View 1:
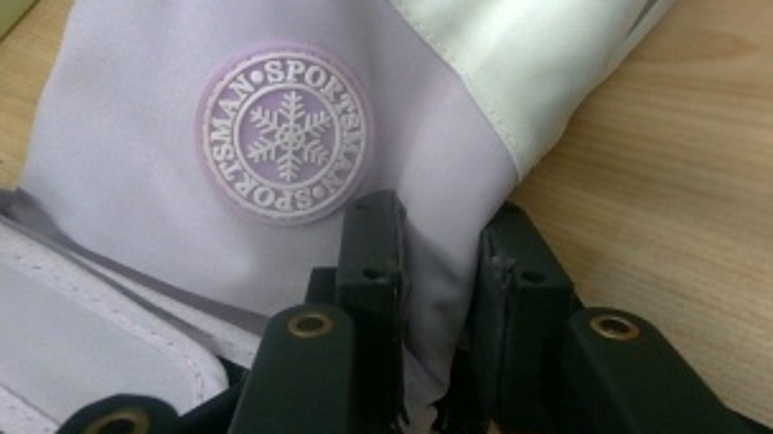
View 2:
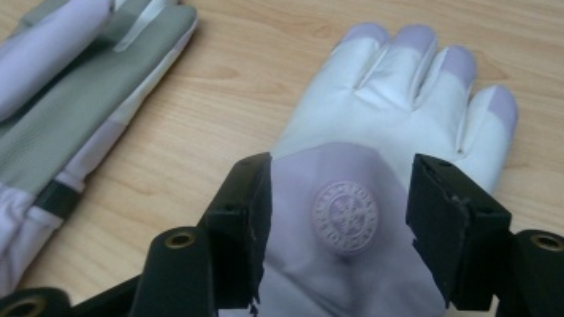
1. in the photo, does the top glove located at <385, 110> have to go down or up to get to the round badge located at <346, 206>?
Down.
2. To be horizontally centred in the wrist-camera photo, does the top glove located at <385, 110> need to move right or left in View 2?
Left.
